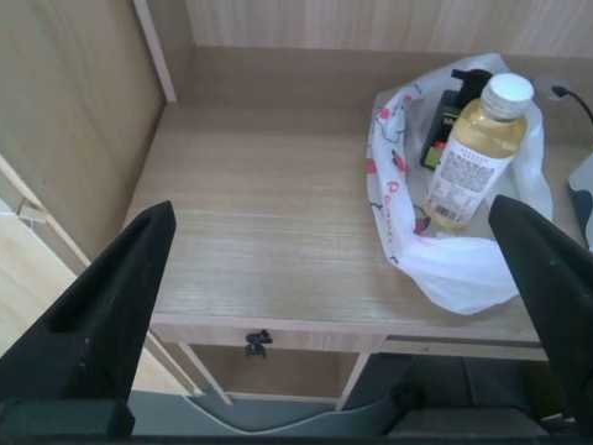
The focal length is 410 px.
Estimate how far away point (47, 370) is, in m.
0.074
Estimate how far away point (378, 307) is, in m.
0.418
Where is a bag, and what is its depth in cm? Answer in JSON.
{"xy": [456, 266], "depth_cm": 36.7}
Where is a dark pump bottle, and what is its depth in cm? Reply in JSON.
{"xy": [475, 78], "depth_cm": 42.6}
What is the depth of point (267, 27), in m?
0.635
